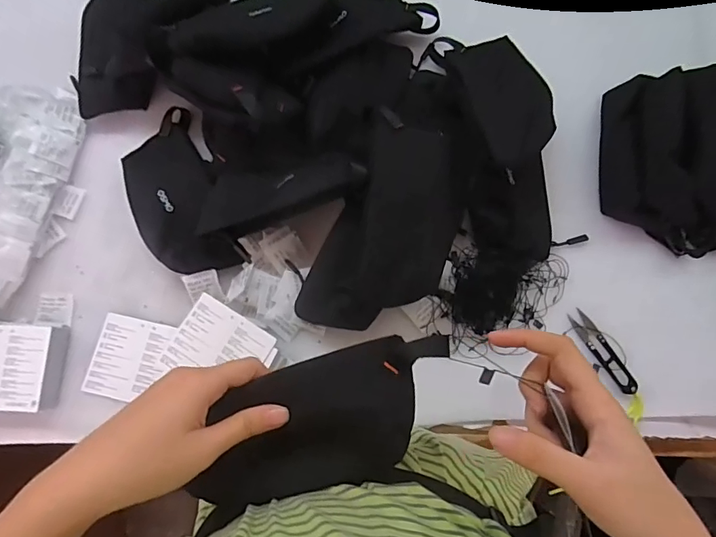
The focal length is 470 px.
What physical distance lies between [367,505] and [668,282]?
42.9 cm

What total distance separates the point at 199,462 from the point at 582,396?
9.08 inches

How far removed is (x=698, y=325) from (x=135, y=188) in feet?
2.196

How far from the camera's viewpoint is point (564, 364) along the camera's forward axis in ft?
0.872

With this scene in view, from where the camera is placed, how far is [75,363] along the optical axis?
57.0 centimetres

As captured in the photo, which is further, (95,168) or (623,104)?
(95,168)

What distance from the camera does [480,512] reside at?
0.361m

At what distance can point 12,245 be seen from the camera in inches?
22.38

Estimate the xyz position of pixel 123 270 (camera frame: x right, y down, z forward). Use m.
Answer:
(-0.271, 0.003, 0.576)

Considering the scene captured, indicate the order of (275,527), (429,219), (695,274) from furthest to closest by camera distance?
(695,274)
(429,219)
(275,527)

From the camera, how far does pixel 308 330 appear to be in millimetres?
543

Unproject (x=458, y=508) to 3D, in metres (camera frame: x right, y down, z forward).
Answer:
(0.070, 0.166, 0.318)

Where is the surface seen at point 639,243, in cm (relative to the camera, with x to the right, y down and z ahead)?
(32.6, -2.9, 51.2)

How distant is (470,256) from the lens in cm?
52.9

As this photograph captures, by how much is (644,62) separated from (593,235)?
10.31 inches

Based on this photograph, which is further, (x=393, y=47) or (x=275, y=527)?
(x=393, y=47)

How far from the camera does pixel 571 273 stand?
1.695 ft

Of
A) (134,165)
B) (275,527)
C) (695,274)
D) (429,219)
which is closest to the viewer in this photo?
(275,527)

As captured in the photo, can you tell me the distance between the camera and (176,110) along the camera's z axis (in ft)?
1.979

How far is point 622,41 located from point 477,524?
629 mm

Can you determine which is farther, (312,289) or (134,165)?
(134,165)

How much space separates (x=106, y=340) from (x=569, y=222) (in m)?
0.553

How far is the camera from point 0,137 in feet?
1.909
